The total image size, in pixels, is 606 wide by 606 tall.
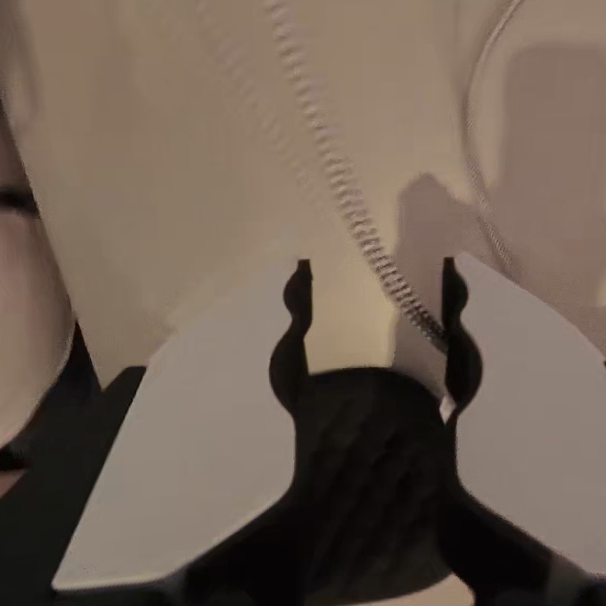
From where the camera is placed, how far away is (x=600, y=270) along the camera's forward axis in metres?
0.26

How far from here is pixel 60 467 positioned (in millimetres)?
82

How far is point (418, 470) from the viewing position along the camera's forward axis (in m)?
0.28

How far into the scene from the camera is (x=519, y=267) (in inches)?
10.69

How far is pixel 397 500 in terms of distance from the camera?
11.44 inches

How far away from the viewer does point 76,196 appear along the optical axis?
1.134 feet

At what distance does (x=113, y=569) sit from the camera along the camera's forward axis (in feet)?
0.22

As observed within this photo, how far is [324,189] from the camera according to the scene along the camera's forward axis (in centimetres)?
29.9

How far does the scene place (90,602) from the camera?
0.07 metres
